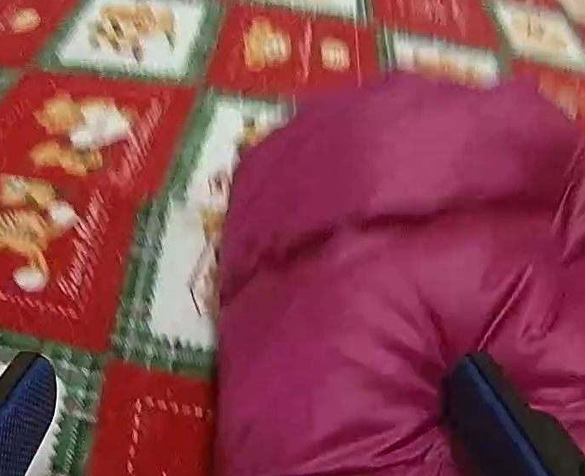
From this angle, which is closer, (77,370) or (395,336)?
(395,336)

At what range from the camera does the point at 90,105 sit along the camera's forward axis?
0.215m

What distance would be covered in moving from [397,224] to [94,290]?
95mm

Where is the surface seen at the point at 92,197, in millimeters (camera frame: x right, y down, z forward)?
(-72, -14, 182)

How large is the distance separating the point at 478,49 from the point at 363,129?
7.42 inches

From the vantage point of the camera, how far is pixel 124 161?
0.642 ft

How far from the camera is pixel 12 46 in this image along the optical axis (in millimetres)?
237

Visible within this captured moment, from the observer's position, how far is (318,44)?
0.878ft

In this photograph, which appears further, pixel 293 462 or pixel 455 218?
pixel 455 218

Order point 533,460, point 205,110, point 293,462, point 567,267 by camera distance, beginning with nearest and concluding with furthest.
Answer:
point 533,460 < point 293,462 < point 567,267 < point 205,110

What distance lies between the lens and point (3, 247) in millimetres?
164

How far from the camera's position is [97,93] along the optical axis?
221mm

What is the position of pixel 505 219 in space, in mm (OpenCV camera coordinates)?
(58, -4, 137)

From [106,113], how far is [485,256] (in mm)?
164

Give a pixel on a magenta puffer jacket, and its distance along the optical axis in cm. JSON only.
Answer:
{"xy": [460, 306], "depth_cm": 12.1}

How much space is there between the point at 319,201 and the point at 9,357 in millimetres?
103

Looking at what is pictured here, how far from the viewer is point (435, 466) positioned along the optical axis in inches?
3.86

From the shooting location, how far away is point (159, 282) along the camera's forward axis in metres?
0.165
